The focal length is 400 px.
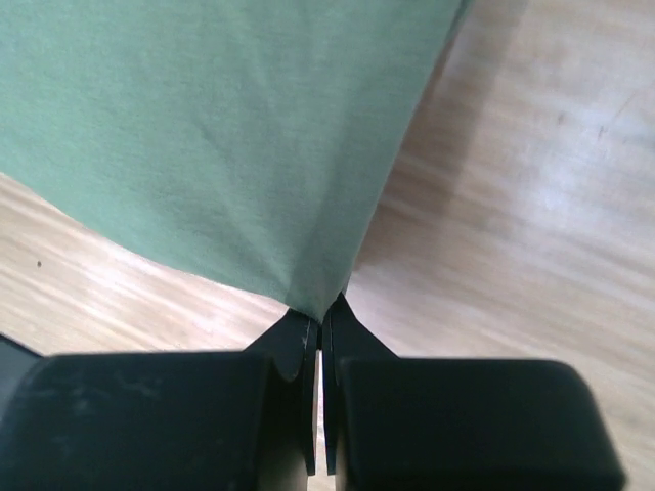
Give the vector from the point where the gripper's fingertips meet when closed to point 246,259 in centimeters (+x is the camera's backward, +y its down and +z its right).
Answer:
(-1.8, -1.2, -3.2)

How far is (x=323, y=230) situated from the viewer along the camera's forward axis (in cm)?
15.1

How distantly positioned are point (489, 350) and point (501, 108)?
9.0 cm

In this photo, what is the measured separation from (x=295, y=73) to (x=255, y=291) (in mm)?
91

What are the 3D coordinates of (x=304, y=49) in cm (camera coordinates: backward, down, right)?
(-12.2, -6.0, -0.7)

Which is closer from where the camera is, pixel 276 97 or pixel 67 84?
pixel 276 97

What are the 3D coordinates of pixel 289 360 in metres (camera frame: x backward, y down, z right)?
(-0.077, 0.022, -0.008)

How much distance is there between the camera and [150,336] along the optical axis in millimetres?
222

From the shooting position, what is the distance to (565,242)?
127mm

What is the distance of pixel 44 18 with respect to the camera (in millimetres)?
142

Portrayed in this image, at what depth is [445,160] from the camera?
127mm

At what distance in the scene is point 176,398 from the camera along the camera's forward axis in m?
0.033

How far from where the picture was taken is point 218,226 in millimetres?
164

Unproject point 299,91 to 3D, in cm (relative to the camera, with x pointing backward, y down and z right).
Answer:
(-12.9, -5.0, -1.0)

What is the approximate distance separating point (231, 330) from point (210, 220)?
0.063m

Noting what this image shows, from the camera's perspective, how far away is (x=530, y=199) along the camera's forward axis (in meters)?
0.124

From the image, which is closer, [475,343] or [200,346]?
[475,343]

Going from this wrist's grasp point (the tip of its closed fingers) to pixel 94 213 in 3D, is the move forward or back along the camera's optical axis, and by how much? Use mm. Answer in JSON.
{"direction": "forward", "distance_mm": 36}

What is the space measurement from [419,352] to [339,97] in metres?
0.105

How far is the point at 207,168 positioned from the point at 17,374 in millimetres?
263

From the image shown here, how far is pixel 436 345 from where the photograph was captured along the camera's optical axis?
162 millimetres

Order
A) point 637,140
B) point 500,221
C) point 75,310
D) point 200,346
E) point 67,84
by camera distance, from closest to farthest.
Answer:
1. point 637,140
2. point 500,221
3. point 67,84
4. point 200,346
5. point 75,310

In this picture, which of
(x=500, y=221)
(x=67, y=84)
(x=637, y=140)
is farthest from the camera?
(x=67, y=84)

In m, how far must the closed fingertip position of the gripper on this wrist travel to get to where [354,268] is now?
0.017

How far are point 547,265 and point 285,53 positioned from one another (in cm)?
10.9

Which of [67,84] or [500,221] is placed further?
[67,84]

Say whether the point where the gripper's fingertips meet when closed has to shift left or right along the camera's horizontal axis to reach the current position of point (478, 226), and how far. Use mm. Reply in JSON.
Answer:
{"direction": "right", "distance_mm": 53}
